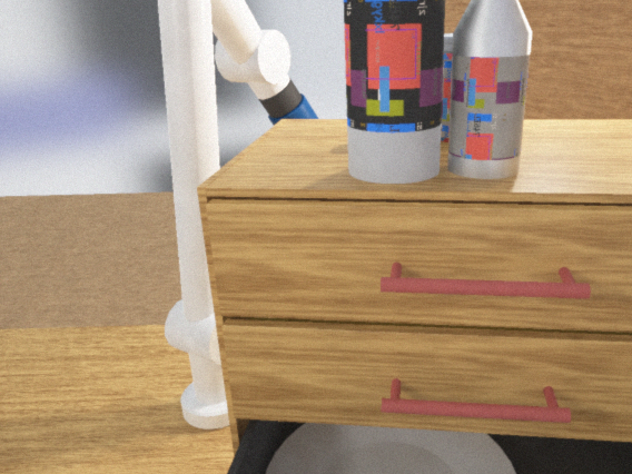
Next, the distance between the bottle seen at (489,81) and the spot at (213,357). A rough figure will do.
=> The distance from the bottle seen at (489,81) to the spot at (213,357) is 68 cm.
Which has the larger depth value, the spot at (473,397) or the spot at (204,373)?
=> Between the spot at (473,397) and the spot at (204,373), the greater distance from the camera belongs to the spot at (204,373).
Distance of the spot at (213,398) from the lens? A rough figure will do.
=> Measured from the camera, the spot at (213,398) is 99 cm away.
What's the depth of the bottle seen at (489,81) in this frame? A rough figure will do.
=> The bottle seen at (489,81) lies at roughly 41 cm from the camera.
